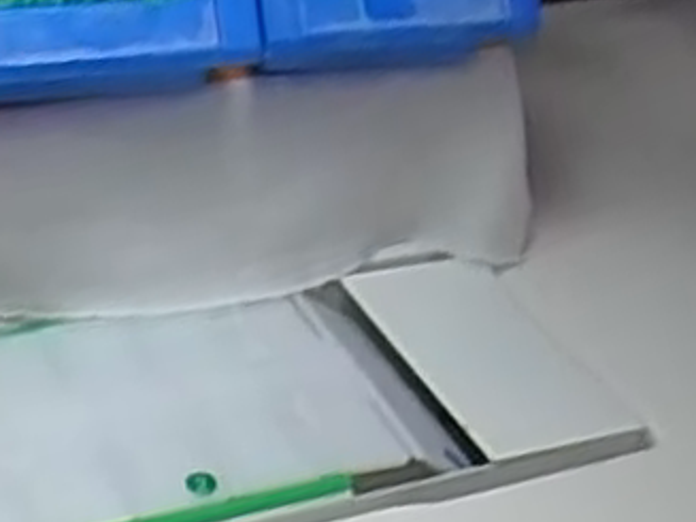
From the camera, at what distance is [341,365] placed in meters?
0.609

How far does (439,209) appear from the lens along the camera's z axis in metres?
0.685

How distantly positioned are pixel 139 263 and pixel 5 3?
0.445ft

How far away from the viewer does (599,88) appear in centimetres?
93.3

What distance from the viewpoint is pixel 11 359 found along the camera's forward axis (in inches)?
22.65

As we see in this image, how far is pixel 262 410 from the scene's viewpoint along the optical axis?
570 millimetres

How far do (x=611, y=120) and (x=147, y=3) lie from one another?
0.454 metres

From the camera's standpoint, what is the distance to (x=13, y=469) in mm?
517

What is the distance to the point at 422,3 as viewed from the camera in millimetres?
597

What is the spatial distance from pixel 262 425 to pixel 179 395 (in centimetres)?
3.4

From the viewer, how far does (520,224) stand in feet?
2.330

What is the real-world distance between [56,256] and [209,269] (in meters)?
0.074

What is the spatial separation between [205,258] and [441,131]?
0.403ft

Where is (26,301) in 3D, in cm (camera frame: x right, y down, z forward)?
(-13.4, 1.7, 59.8)

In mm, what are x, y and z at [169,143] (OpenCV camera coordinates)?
(-74, -48, 593)

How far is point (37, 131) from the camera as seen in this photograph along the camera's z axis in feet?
1.829

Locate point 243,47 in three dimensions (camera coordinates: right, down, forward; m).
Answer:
(-0.040, -0.081, 0.558)

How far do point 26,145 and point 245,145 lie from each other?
99 millimetres
